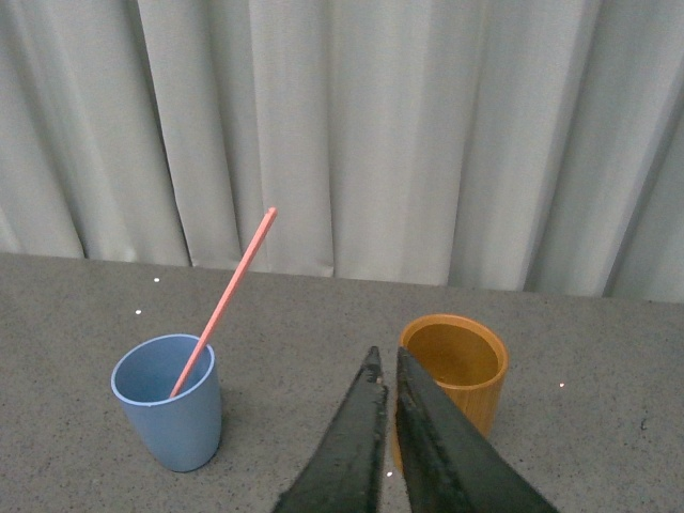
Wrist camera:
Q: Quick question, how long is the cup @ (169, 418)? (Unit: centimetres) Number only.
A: 11.9
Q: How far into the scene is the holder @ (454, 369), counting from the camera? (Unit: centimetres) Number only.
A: 37.4
